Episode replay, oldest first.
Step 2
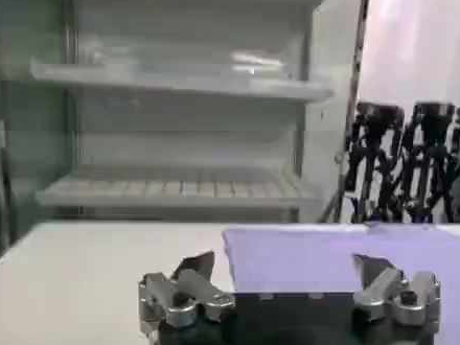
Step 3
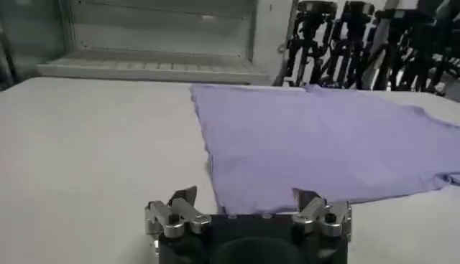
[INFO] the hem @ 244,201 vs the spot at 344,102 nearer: the hem @ 244,201
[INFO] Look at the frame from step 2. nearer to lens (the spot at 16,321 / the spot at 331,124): the spot at 16,321
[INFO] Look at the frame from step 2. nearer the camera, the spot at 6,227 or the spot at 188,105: the spot at 6,227
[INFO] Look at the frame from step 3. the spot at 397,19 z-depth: 127 centimeters
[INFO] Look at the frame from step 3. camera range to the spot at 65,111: 41 centimeters
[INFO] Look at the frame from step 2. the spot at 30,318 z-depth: 44 centimeters
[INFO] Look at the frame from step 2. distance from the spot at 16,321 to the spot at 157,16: 121 centimeters
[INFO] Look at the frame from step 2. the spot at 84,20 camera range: 134 centimeters
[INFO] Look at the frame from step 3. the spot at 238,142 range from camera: 37 centimeters
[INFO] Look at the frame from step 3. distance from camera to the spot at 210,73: 100 centimeters
